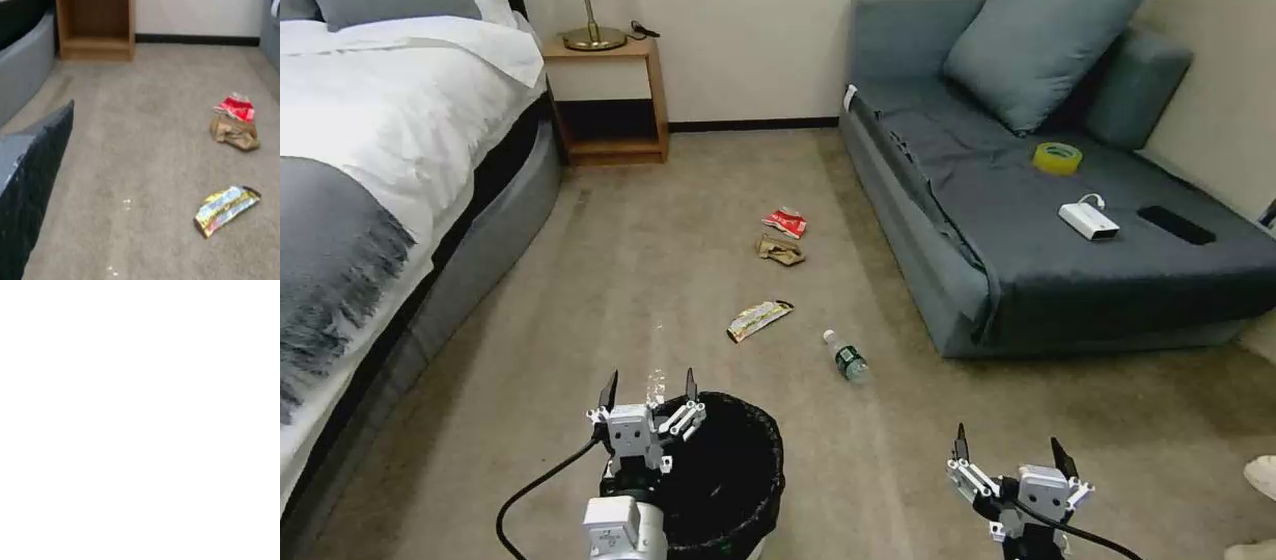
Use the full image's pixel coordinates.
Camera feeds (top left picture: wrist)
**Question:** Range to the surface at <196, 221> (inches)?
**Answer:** around 29.1 in

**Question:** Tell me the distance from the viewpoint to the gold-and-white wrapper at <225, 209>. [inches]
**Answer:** around 29.8 in

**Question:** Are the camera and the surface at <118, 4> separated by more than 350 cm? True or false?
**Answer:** false

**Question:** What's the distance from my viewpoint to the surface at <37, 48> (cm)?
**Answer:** around 132.2 cm

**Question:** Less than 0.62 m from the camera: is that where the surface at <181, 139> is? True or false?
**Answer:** false

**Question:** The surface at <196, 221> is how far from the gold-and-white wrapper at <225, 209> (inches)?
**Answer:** around 3.3 in

